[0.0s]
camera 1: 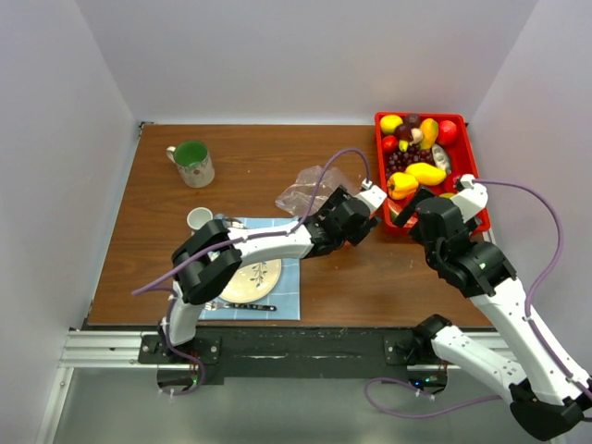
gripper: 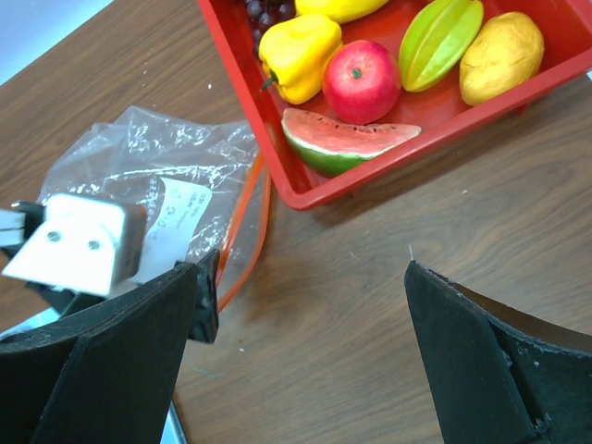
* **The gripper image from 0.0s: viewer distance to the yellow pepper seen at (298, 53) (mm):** 353
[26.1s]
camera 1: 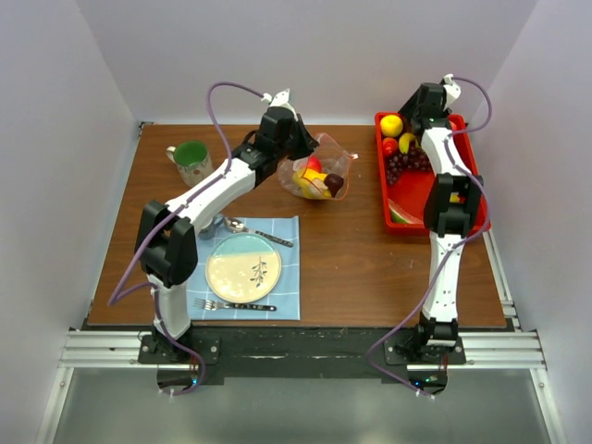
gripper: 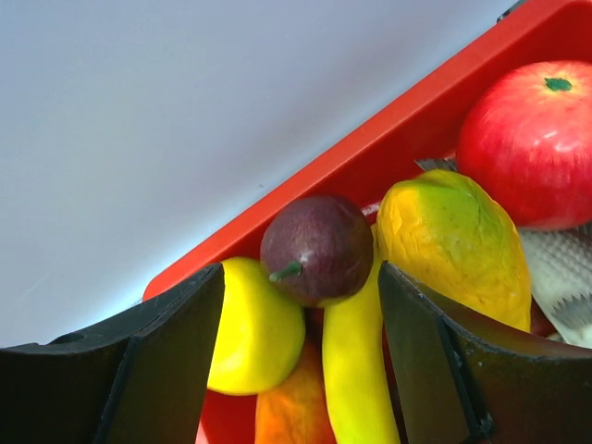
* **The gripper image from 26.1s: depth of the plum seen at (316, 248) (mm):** 158
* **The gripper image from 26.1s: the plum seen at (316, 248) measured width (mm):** 54
